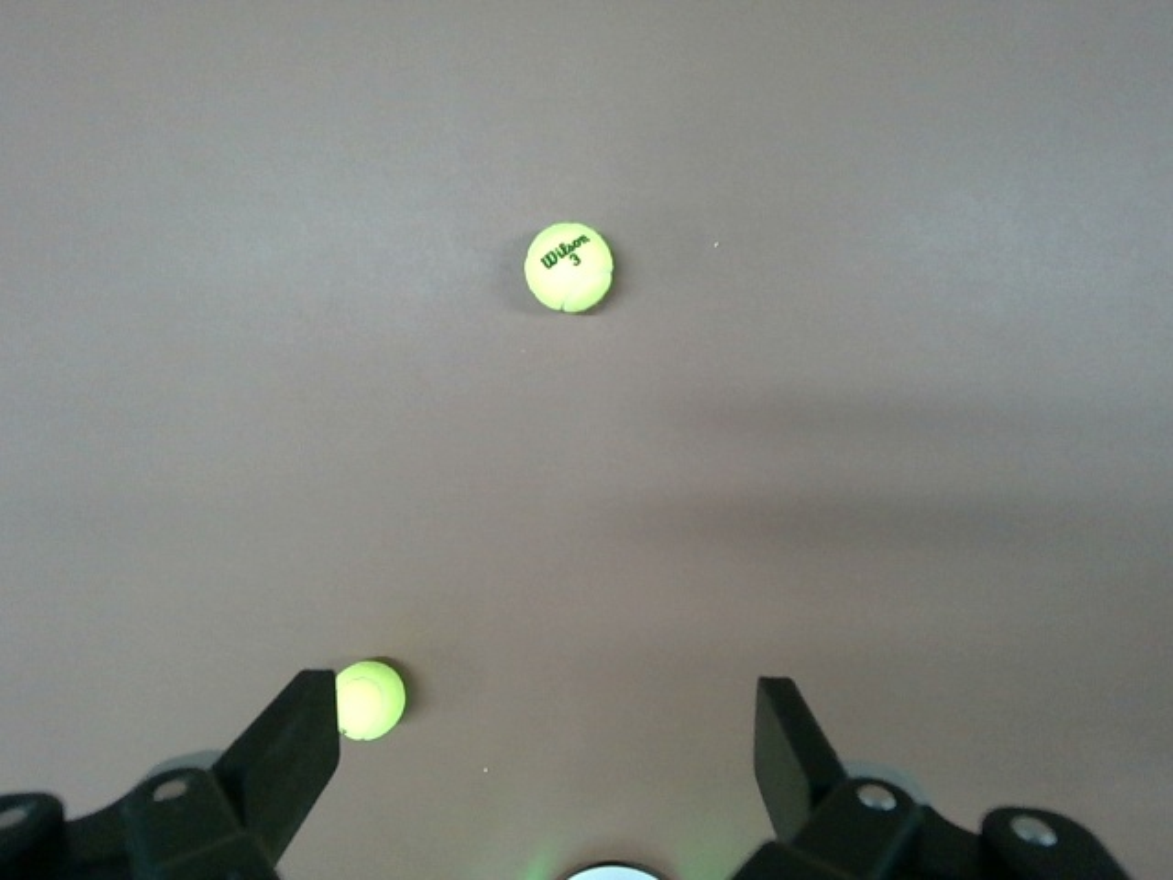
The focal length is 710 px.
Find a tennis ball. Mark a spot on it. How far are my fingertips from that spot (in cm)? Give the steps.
Where the fingertips would meet: at (547, 716), depth ~ 16.4 cm
Tennis ball: at (569, 261), depth ~ 53.2 cm
Ahead = object depth - fingertip depth = 53.2 - 16.4 = 36.8 cm
Right of the fingertips ~ -0.7 cm
Down from the fingertips ~ -20.2 cm
Total distance = sqrt(ahead**2 + right**2 + down**2) = sqrt(36.8**2 + (-0.7)**2 + (-20.2)**2) = 42.0 cm
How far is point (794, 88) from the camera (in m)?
0.564
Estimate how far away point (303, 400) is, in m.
0.617
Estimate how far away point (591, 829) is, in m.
0.690
